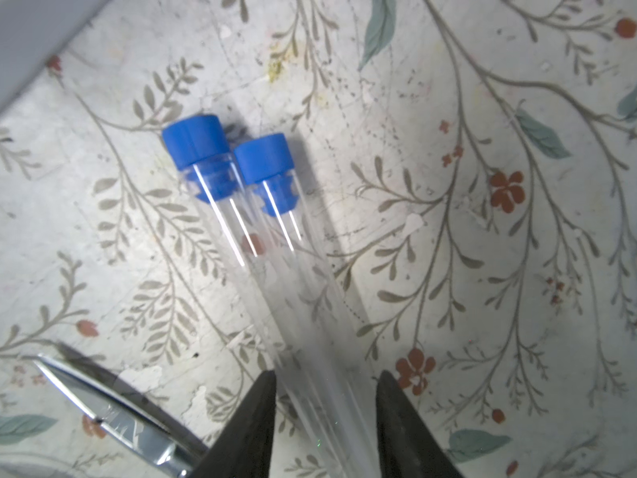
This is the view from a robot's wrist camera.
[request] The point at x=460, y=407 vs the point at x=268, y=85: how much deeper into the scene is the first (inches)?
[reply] 1.3
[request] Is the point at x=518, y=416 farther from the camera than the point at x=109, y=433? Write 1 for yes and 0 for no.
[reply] 1
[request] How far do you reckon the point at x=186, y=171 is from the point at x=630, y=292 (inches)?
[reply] 7.3
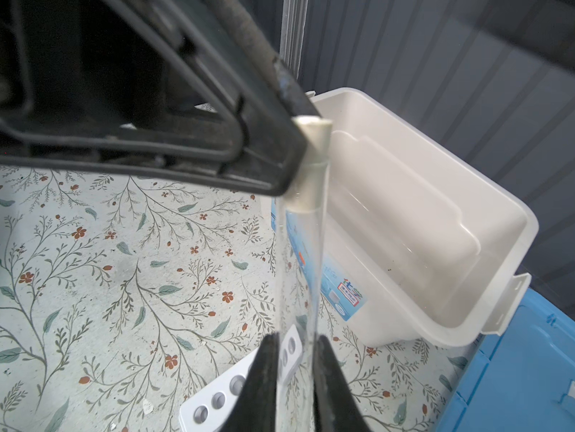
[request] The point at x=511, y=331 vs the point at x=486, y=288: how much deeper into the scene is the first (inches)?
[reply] 6.0
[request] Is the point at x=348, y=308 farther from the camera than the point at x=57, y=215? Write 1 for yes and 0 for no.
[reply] 0
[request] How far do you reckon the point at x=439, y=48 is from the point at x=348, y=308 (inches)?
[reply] 17.9
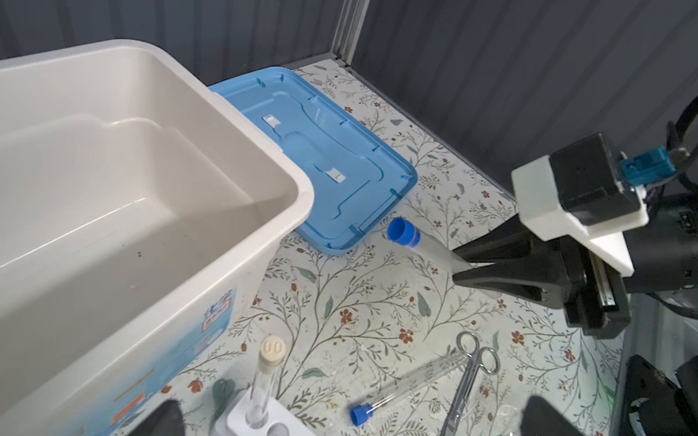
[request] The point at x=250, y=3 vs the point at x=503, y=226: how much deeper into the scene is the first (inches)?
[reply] 12.9
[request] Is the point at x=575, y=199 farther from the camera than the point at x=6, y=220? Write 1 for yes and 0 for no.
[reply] 0
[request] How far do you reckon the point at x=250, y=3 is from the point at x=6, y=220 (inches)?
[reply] 17.7
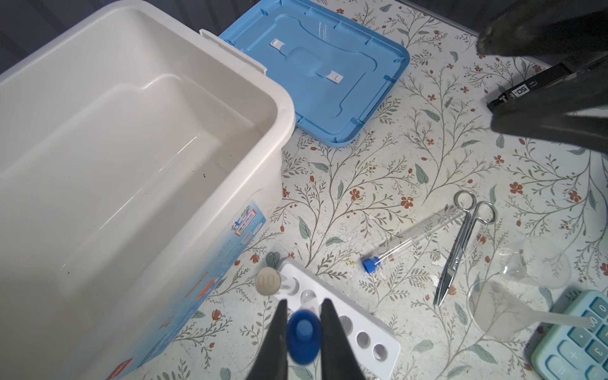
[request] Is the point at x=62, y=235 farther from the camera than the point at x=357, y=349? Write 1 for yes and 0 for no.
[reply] 1
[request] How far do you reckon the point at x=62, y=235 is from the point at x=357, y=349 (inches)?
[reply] 14.9
